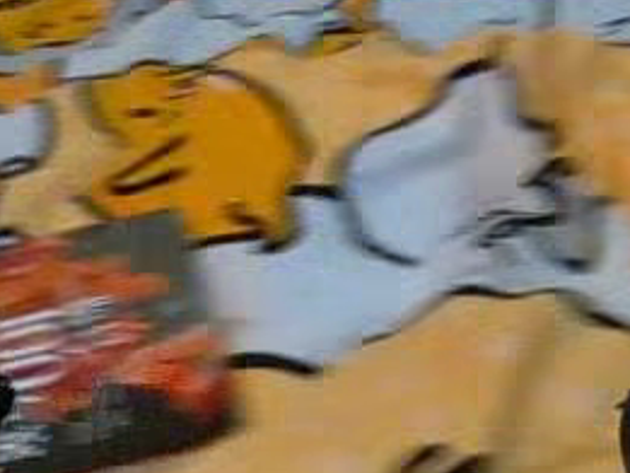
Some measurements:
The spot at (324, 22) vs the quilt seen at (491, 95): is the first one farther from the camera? Yes
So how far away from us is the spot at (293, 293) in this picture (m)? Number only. 0.34
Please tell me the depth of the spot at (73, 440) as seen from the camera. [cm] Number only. 28
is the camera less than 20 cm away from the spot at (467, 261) No
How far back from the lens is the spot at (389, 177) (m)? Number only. 0.39
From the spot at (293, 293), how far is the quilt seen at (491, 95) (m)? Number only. 0.13
